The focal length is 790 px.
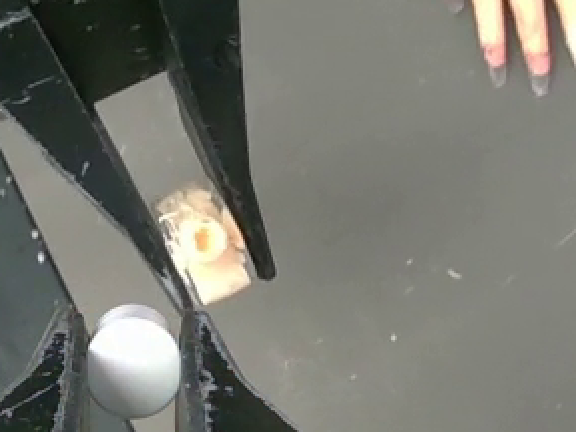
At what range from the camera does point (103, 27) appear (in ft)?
0.694

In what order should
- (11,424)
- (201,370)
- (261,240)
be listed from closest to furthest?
1. (11,424)
2. (201,370)
3. (261,240)

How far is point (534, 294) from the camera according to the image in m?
0.459

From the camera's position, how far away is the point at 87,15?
0.201m

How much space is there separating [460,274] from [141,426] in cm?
20.8

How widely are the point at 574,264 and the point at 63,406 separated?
0.408 m

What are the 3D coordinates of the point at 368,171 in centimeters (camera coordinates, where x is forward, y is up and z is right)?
(48.5, 2.6, 4.6)

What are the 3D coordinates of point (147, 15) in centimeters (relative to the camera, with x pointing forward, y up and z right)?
(21.6, 5.6, -3.9)

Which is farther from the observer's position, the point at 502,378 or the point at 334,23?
the point at 334,23

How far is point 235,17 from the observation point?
0.197 metres

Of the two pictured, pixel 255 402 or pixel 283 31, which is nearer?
pixel 255 402

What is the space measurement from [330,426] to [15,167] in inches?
10.46

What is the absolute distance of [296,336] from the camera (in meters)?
0.470

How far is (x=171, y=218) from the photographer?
0.225m

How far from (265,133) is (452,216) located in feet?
0.400

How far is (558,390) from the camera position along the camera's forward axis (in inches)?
17.61

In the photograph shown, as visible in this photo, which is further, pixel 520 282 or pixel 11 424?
pixel 520 282

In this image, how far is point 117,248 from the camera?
1.628 feet

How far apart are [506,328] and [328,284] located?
0.329 ft

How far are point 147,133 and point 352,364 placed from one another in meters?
0.193

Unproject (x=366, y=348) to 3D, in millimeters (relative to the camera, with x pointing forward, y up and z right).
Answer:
(464, -76, 44)

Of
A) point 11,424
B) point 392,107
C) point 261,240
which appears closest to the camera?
point 11,424

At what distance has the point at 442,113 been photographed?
19.13 inches
